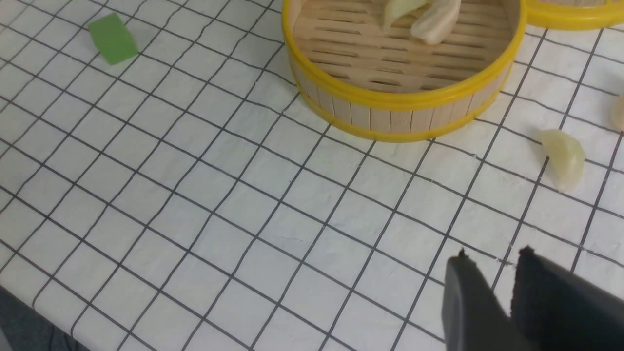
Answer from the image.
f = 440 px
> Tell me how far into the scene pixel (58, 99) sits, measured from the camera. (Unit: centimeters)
The camera is 49 cm from pixel (58, 99).
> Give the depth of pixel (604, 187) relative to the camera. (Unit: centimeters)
38 cm, roughly.
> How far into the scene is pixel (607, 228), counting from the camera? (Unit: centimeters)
36 cm or so.
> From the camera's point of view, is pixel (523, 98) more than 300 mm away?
yep
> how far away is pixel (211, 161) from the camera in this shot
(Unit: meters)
I'd say 0.44 m.
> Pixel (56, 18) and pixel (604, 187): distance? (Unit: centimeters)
Best guess: 63 cm.
